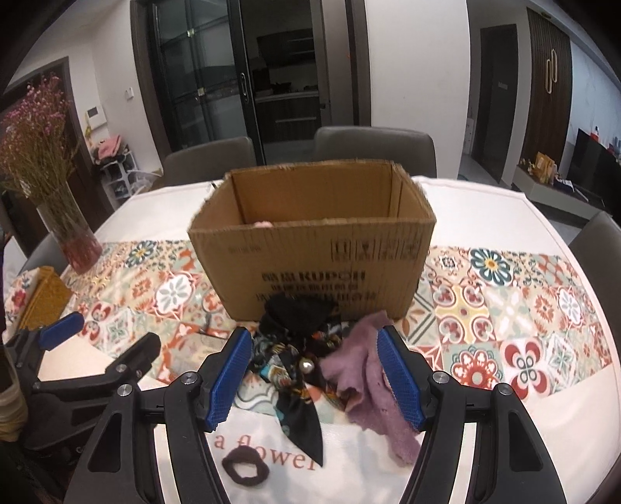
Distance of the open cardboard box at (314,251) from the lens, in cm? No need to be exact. It's roughly 21 centimeters from the lens.
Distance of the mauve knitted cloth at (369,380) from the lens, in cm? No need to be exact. It's roughly 22 centimeters from the lens.
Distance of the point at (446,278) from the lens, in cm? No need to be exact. It's roughly 33 centimeters from the lens.
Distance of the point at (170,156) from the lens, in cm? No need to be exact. It's roughly 68 centimeters from the lens.
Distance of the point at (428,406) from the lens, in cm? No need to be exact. It's roughly 7 centimeters from the lens.
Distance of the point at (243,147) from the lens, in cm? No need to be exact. It's roughly 66 centimeters from the lens.
